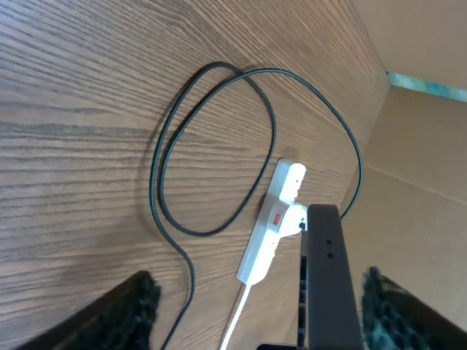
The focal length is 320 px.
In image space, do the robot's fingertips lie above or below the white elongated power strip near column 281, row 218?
below
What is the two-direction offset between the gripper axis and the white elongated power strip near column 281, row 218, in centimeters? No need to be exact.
2 centimetres to the right; 18 centimetres down
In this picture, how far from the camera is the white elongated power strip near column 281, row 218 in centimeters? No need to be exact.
45 centimetres
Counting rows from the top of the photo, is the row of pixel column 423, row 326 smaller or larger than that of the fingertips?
larger
